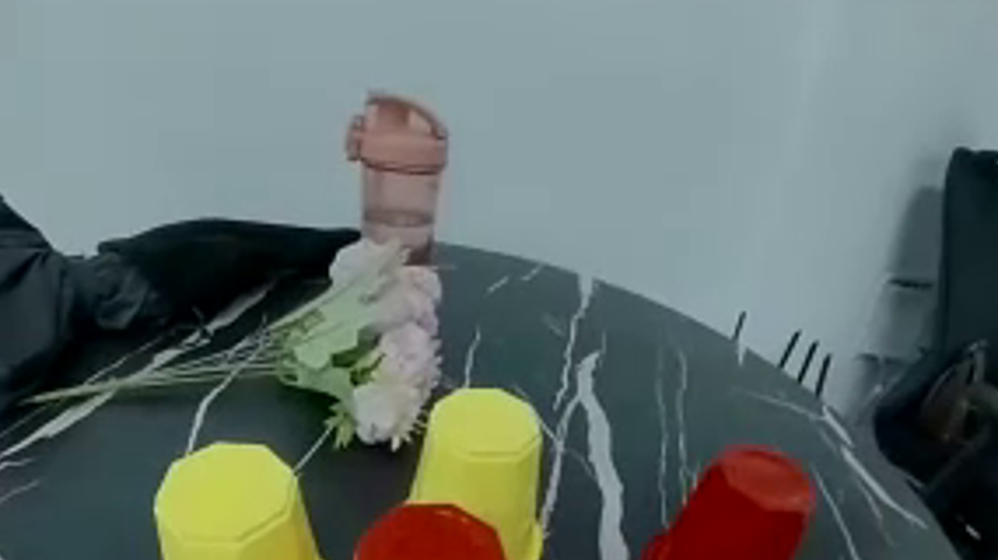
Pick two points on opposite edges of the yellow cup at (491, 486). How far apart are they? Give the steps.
True size: about 5.3 cm
Endpoints: (414, 486), (537, 486)
Size in the image = 537 - 414 = 123 px
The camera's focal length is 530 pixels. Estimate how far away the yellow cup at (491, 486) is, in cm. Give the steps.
Distance = focal length * true size / size in the image = 530 * 5.3 / 123 = 22.8 cm
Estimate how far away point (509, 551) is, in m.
0.231
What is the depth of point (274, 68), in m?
0.527
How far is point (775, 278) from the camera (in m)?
0.948
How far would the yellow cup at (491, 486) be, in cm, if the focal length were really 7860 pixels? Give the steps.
Distance = focal length * true size / size in the image = 7860 * 5.3 / 123 = 338.7 cm
